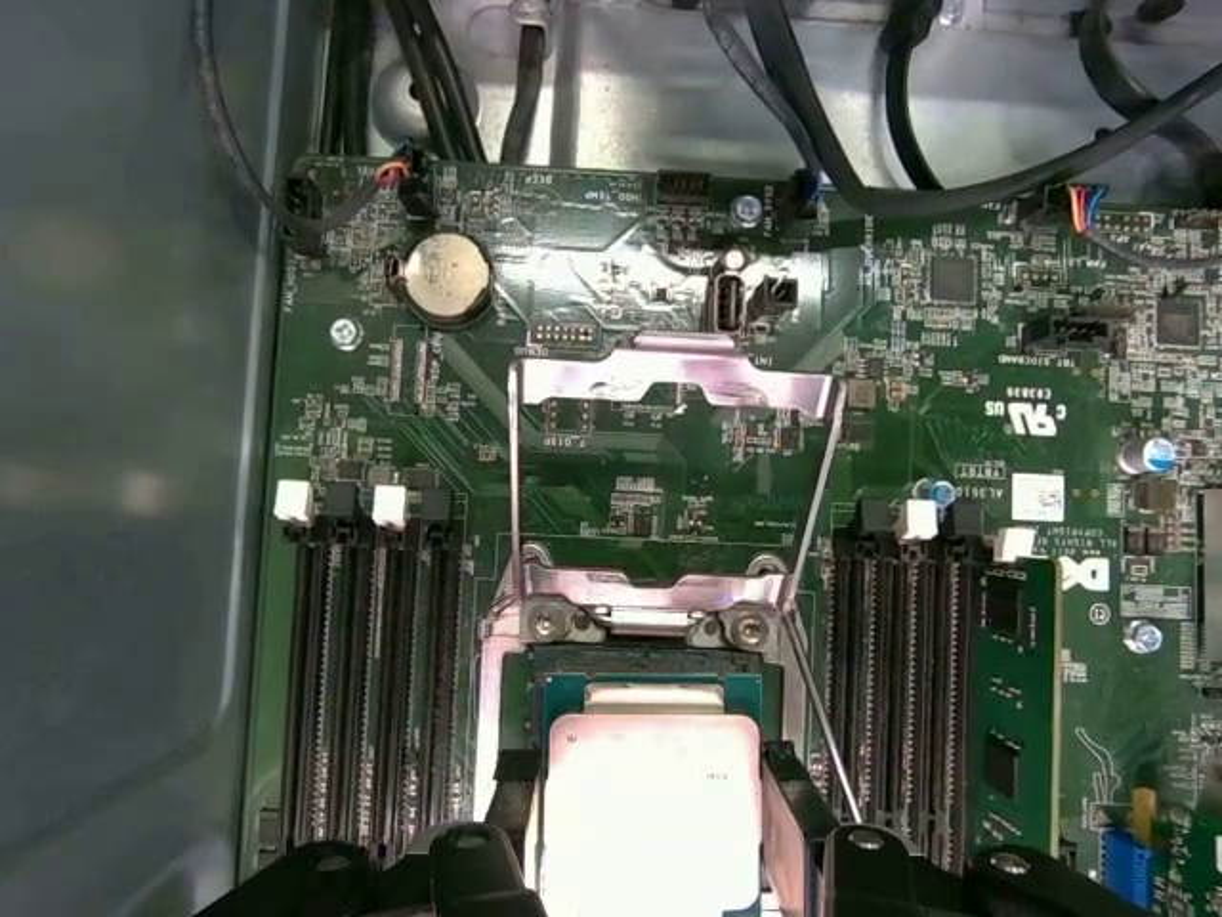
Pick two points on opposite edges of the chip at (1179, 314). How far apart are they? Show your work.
True size ~ 1.2 cm
Edge pixels: (1179, 297), (1179, 346)
Apparent size = 346 - 297 = 49 px
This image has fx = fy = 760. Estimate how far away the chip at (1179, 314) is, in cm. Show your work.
Distance from the camera = focal length * true size / apparent size = 760 * 1.2 / 49 = 18.6 cm
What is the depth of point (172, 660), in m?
0.144
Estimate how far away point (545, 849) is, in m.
0.143
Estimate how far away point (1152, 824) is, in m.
0.168
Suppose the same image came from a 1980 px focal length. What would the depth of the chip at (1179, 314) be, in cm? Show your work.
Distance from the camera = focal length * true size / apparent size = 1980 * 1.2 / 49 = 48.5 cm
